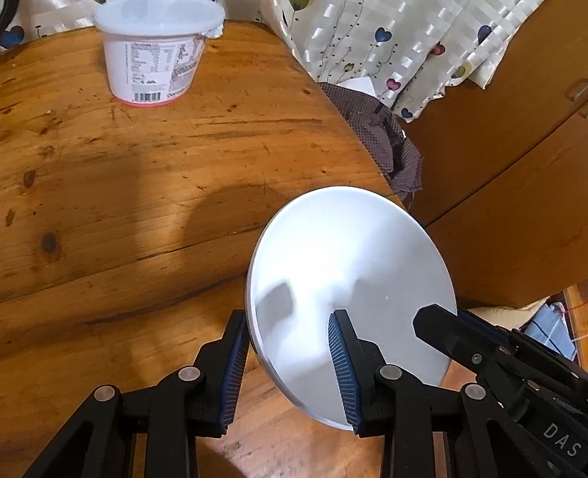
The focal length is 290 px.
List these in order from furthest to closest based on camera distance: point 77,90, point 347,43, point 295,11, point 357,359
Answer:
point 347,43 → point 295,11 → point 77,90 → point 357,359

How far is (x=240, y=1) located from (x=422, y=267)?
514 mm

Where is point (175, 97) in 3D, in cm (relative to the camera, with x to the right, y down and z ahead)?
(-11.2, -13.6, 23.5)

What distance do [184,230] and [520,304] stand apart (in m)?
0.959

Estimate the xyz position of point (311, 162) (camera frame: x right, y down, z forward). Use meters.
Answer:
(0.017, -0.073, 0.270)

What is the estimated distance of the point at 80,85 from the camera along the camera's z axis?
203mm

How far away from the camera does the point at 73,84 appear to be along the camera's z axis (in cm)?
20.0

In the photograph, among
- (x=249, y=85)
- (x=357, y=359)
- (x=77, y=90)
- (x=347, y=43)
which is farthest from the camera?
(x=347, y=43)

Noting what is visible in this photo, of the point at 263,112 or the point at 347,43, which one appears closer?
the point at 263,112

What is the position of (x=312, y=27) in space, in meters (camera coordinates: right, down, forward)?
(0.039, -0.413, 0.452)

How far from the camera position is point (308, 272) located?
15.5cm

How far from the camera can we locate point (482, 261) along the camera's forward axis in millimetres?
781

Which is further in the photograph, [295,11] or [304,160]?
[295,11]

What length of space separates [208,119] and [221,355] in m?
0.225

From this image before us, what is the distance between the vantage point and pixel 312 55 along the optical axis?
1.709ft

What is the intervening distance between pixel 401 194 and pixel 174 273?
60.4 centimetres

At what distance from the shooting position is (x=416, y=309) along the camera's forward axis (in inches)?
5.96

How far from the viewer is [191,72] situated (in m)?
0.226

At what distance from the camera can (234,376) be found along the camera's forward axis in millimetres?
85

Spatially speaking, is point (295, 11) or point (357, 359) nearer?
point (357, 359)

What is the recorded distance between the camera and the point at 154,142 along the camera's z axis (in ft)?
0.689

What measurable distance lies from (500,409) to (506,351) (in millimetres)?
56

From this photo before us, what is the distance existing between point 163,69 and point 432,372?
0.285 m
